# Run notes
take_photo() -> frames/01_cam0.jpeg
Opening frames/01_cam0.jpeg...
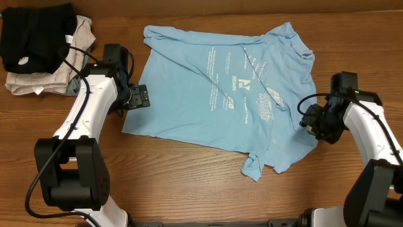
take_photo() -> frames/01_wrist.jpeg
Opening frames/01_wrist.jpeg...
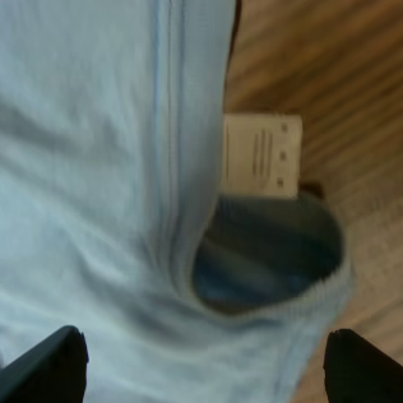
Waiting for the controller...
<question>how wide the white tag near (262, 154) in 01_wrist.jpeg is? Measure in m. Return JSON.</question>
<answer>{"value_m": 0.025}</answer>
